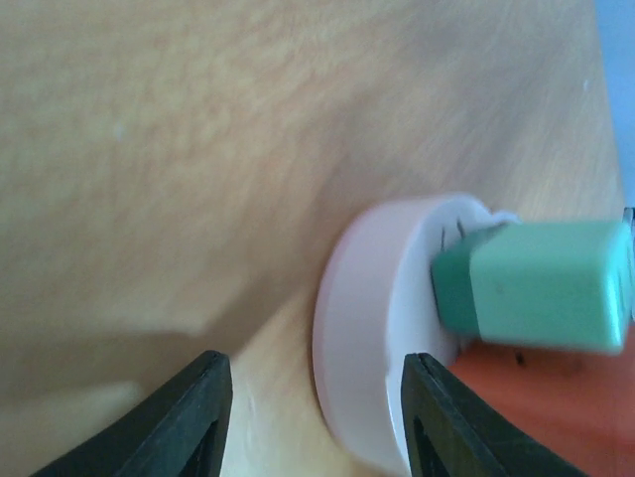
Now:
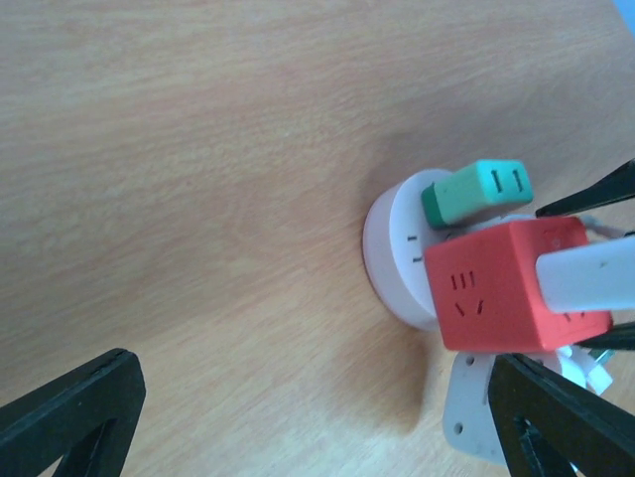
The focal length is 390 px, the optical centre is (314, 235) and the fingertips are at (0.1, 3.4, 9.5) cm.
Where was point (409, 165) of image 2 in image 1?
[377, 161]
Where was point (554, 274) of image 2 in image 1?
out of view
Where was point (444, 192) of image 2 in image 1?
[498, 292]
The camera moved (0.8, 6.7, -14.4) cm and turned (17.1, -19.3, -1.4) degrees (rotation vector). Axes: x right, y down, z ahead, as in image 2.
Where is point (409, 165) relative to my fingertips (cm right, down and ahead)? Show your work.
Match in image 1: (377, 161)
Lens distortion: small
Corrected for the turn = (377, 161) rotated by (-17.1, 19.3, 1.4) degrees = (525, 281)
Disparity in x = 525 - 409 = 116 px
Pixels from centre = 525 - 314 = 211 px
Depth = (focal length * move right - pixels from centre * move ahead) / disparity = (390 * 0.8 - 211 * (-14.4)) / 116 = (312 - (-3038.4)) / 116 = 3350.4 / 116 = 28.9 cm
Right of the camera = (x - centre x) * depth / focal length = (409 - 314) * 28.9 / 390 = 7.0 cm
Down from the camera = (y - centre y) * depth / focal length = (165 - 235) * 28.9 / 390 = -5.2 cm
Offset = (right, down, depth) - fingertips = (7.0, -5.2, 28.9) - (0.1, 3.4, 9.5) = (6.9, -8.6, 19.4) cm
Would the fingertips close on that exact spot? no
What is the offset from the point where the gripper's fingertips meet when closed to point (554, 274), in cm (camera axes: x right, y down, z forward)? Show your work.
Match in image 1: out of view, so can't triangulate
Depth by eye: about 16.5 cm
Right of the camera: about 10.3 cm
Down from the camera: about 1.7 cm
Offset = (right, down, depth) - fingertips = (10.3, 1.7, 16.5) - (0.1, 3.4, 9.5) = (10.2, -1.7, 7.0) cm
Would the fingertips close on that exact spot? no
